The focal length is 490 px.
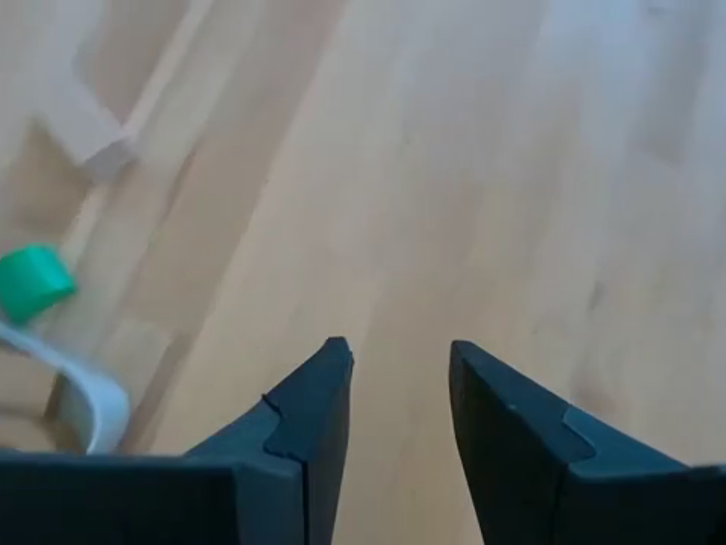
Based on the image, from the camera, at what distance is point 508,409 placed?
73 millimetres

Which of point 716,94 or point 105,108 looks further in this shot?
point 716,94

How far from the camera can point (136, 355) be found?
280 millimetres

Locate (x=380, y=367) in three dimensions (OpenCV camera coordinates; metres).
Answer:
(0.011, 0.059, 0.305)

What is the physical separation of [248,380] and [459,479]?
14.2 cm

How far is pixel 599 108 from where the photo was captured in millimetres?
381

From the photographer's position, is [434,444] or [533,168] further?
[533,168]

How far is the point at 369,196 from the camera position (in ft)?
1.078

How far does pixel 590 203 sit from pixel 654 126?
94mm

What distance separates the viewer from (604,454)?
5.9 centimetres

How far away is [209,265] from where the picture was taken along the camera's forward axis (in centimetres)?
29.9

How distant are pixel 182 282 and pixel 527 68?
0.972 feet

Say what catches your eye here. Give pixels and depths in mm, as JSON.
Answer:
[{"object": "green block", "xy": [27, 280], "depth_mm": 261}]

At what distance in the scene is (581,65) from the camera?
0.386 meters

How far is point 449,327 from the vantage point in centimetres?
31.9

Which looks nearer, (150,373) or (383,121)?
(150,373)

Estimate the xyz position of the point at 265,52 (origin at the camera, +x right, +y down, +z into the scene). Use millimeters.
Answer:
(-67, -152, 337)

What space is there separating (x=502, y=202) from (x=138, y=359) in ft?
0.846
